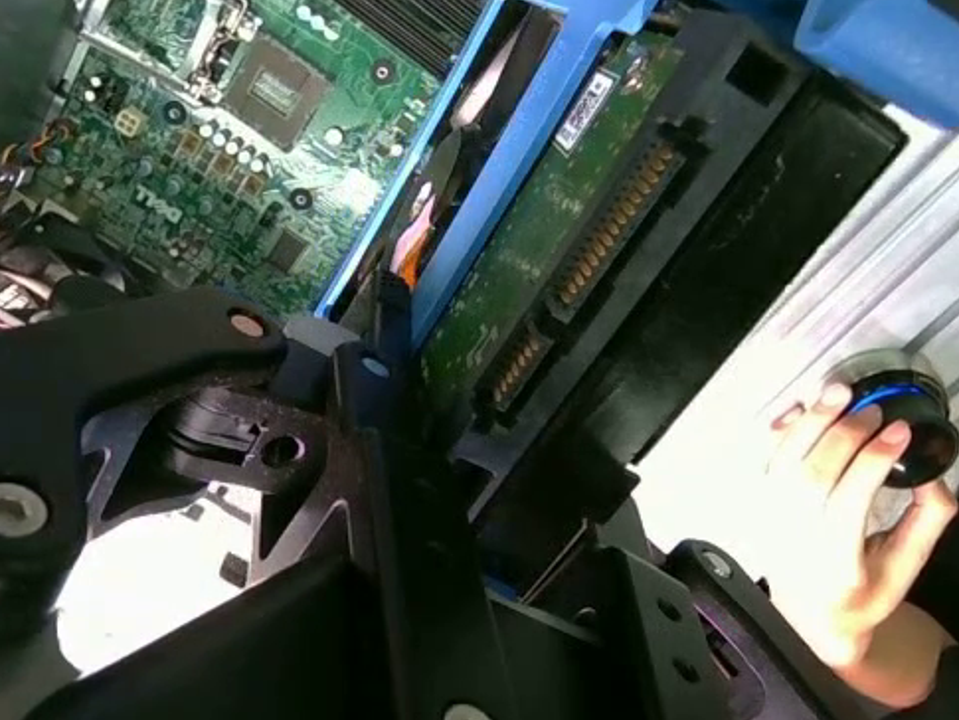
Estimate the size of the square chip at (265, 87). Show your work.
Actual size ≈ 3.9 cm
Opposite edges: (240, 71), (310, 116)
Apparent size = √((310 - 240)² + (116 - 71)²) = 83 px
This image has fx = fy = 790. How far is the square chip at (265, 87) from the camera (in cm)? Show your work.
Depth = focal length × actual size / apparent size = 790 × 3.9 / 83 = 37.1 cm
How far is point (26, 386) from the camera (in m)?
0.082
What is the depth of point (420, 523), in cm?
8.8
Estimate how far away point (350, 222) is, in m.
0.410
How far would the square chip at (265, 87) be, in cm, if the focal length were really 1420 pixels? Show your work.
Depth = focal length × actual size / apparent size = 1420 × 3.9 / 83 = 66.7 cm
